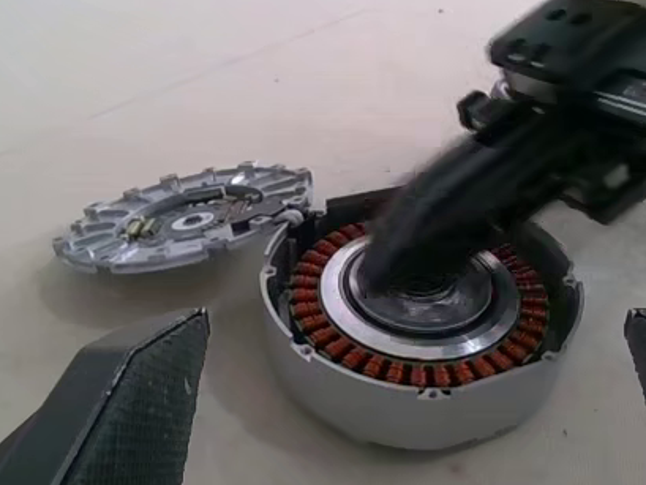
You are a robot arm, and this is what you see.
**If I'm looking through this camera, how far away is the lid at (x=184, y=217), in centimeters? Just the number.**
21.0

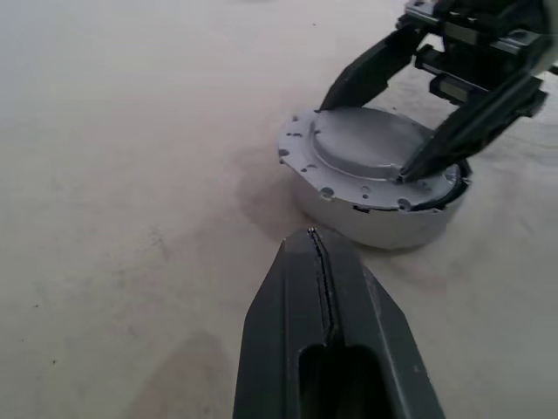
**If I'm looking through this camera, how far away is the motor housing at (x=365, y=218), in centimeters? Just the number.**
15.8

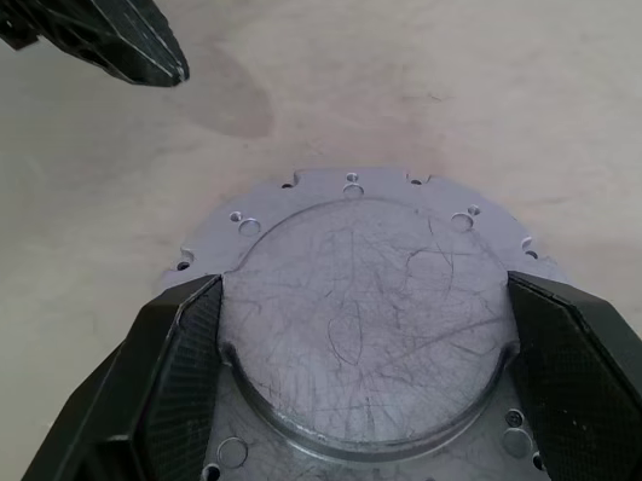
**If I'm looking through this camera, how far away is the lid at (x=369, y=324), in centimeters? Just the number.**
9.2

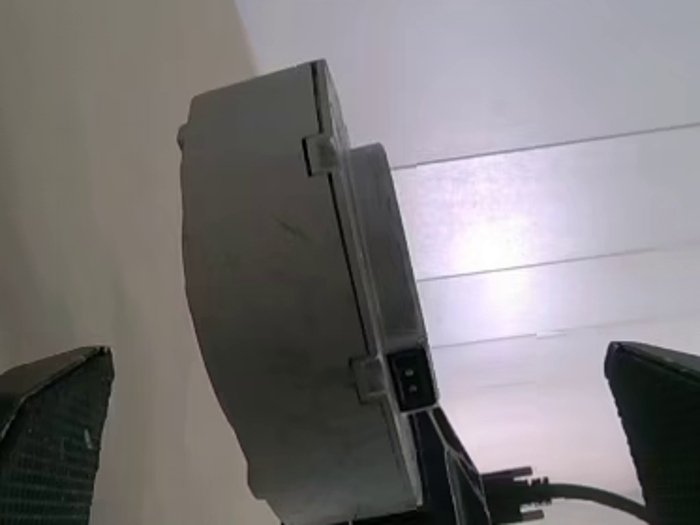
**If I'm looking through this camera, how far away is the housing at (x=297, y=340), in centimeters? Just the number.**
10.6

